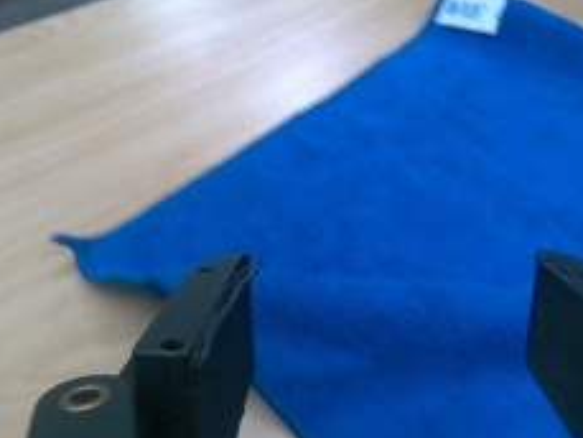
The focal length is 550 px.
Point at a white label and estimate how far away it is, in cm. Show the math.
Location: (469, 11)
Opposite edges: (441, 3), (501, 15)
Size in pixels = sqrt((501 - 441)**2 + (15 - 3)**2) = 61 px
True size ~ 3.6 cm
Depth = focal length * true size / size in pixels = 550 * 3.6 / 61 = 32.5 cm
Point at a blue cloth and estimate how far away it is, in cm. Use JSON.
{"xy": [510, 143], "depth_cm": 26.0}
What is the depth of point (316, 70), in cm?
30.4
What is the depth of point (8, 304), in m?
0.207
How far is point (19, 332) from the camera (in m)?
0.200
